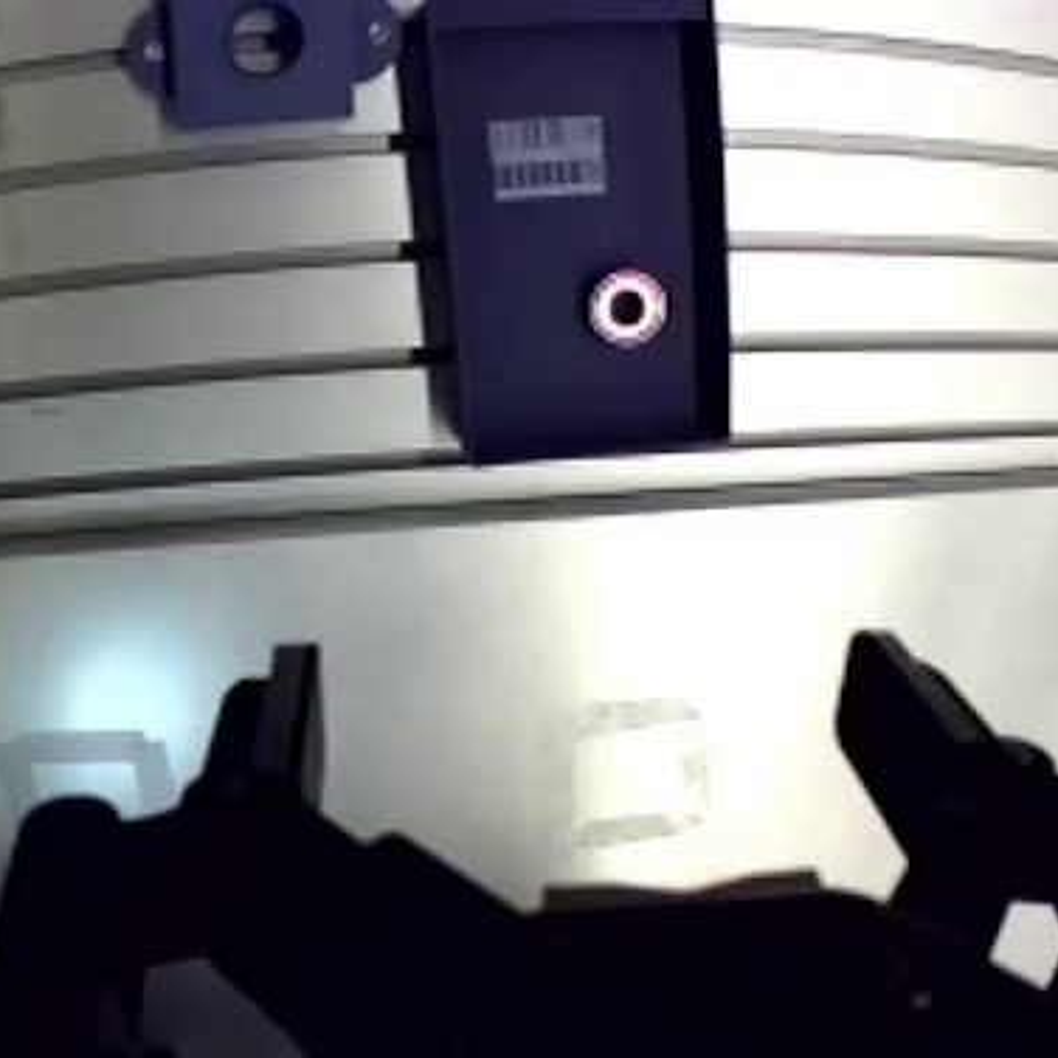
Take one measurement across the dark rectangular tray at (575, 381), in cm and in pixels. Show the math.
Physical size ≈ 14.0 cm
Edge pixels: (416, 235), (725, 215)
Apparent size = sqrt((725 - 416)^2 + (235 - 215)^2) = 310 px
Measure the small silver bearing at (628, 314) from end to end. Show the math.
Physical size ≈ 3.5 cm
Edge pixels: (628, 271), (628, 347)
Apparent size = 347 - 271 = 76 px
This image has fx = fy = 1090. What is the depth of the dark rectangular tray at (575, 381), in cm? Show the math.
Distance from the camera = focal length * physical size / apparent size = 1090 * 14.0 / 310 = 49.2 cm
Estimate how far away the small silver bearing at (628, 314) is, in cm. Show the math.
Distance from the camera = focal length * physical size / apparent size = 1090 * 3.5 / 76 = 50.2 cm
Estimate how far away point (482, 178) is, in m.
0.458
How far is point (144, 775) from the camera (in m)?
0.565
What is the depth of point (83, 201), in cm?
45.9
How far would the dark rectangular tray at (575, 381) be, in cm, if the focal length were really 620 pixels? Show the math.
Distance from the camera = focal length * physical size / apparent size = 620 * 14.0 / 310 = 28.0 cm
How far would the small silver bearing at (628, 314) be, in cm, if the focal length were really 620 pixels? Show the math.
Distance from the camera = focal length * physical size / apparent size = 620 * 3.5 / 76 = 28.6 cm
